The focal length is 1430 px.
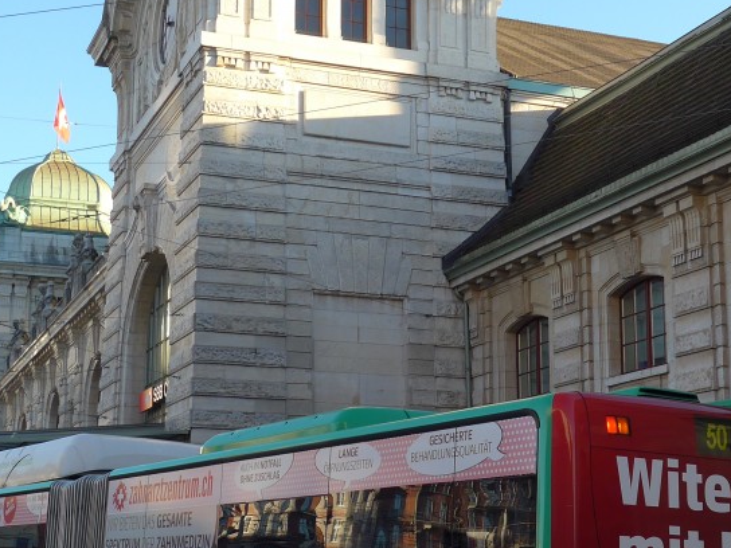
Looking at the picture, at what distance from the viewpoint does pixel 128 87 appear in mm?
35772

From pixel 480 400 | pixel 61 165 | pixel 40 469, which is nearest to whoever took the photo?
pixel 40 469

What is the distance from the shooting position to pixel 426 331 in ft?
94.7

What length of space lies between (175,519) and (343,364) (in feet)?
53.3

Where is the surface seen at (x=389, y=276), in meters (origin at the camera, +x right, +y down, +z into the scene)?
(0.47, 0.05, 28.96)

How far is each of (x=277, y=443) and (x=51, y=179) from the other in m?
62.4

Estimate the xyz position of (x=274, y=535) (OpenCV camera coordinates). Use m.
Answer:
(-0.68, 1.95, 10.58)

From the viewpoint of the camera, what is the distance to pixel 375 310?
28.8 meters

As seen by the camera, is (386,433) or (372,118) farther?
(372,118)

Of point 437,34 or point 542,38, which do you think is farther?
point 542,38

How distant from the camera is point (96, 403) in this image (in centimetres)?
4372

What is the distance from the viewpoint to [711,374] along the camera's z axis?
67.3ft

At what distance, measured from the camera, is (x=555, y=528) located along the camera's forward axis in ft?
26.3

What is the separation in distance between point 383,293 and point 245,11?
6.26 m

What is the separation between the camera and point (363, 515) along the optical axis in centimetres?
959

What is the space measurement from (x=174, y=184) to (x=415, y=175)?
5011 millimetres

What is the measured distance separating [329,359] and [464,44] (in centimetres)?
745

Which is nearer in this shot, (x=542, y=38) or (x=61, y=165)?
(x=542, y=38)

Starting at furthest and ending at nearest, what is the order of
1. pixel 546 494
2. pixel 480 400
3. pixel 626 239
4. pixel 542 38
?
pixel 542 38 > pixel 480 400 > pixel 626 239 > pixel 546 494

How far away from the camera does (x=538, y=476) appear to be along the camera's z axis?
818cm

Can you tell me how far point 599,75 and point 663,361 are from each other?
47.7ft

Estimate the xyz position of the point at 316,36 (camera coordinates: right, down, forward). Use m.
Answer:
(-1.01, -4.84, 29.59)

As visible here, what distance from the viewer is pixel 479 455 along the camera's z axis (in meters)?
8.67
